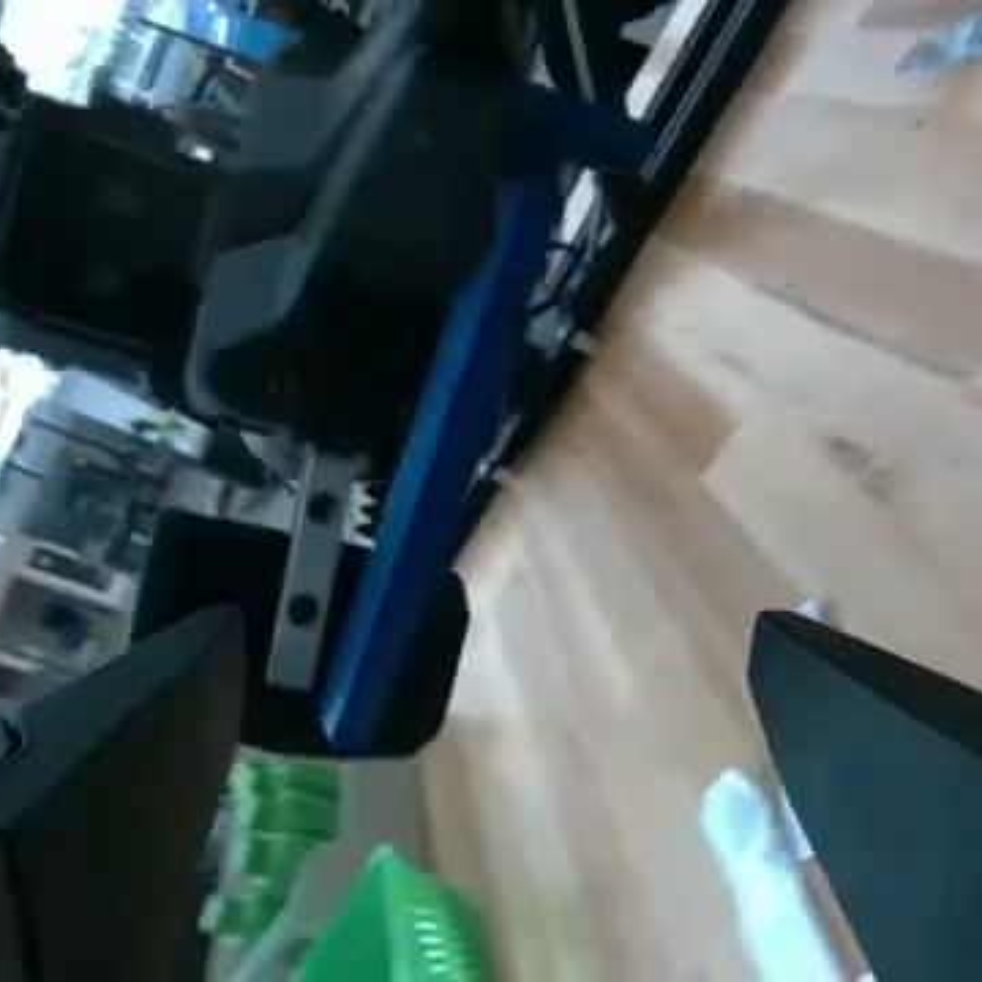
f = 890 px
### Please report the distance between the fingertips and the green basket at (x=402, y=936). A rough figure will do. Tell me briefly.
Estimated at 35 cm.

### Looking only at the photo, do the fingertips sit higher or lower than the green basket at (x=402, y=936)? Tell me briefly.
In the photo, the fingertips appear higher than the green basket at (x=402, y=936).

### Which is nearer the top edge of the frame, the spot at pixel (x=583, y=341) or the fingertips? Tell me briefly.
The spot at pixel (x=583, y=341) is nearer the top of the frame than the fingertips.

